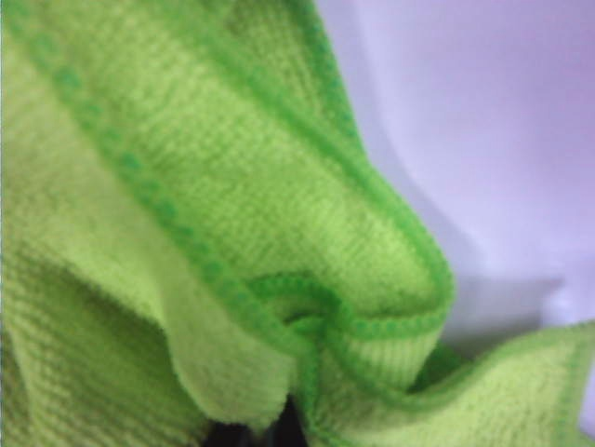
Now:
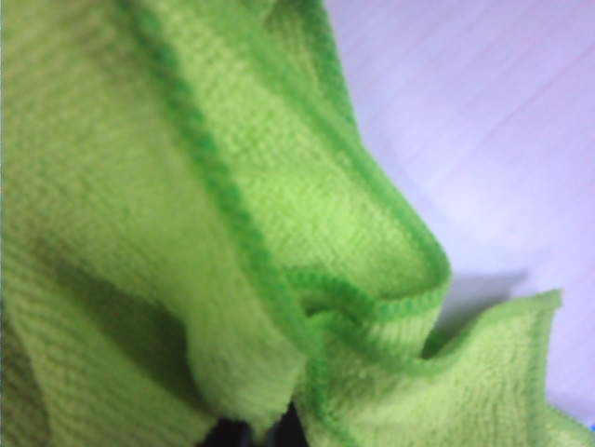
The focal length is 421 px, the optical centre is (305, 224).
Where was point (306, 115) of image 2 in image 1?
moved
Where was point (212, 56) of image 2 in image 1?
moved
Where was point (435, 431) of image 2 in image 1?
out of view
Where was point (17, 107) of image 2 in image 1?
out of view
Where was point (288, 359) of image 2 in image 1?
moved
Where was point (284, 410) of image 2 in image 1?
moved
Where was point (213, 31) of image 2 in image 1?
moved
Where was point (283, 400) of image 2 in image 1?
moved
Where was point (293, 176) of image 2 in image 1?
moved
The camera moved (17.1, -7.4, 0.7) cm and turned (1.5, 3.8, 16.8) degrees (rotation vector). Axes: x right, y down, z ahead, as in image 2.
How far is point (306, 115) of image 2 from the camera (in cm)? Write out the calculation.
Same point in image 1: it moved, so can't triangulate
Depth ≈ 9.0 cm
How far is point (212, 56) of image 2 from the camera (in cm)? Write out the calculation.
Same point in image 1: it moved, so can't triangulate
Depth ≈ 8.1 cm
